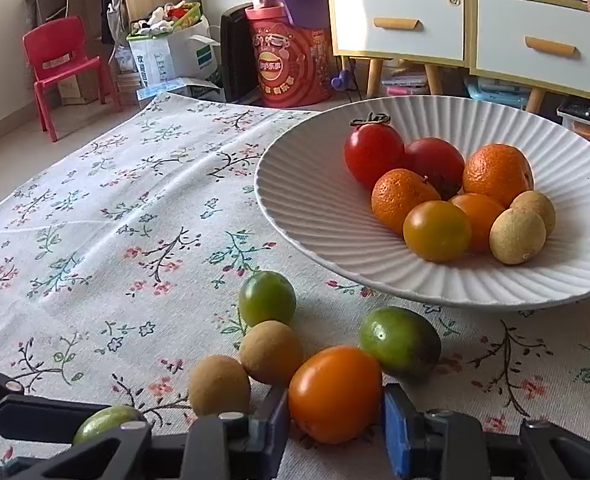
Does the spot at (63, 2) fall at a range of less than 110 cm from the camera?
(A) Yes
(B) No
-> B
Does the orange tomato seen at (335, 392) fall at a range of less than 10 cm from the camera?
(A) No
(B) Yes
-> A
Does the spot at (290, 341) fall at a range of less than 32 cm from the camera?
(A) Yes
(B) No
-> A
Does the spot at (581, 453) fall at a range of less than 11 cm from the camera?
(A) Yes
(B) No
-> A
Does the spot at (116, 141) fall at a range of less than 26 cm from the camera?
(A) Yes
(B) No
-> B
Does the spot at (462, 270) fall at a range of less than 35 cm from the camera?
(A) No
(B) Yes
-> B
